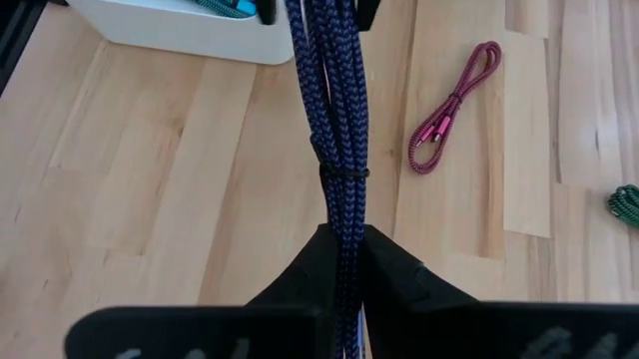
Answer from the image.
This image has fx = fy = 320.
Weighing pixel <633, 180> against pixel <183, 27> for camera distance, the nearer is pixel <183, 27>.
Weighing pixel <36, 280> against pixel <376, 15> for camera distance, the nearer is pixel <36, 280>.
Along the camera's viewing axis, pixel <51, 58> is 27 cm out.
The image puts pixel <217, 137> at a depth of 27 cm.
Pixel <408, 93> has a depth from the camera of 30 cm.
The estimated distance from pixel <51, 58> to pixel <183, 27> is 13 cm.
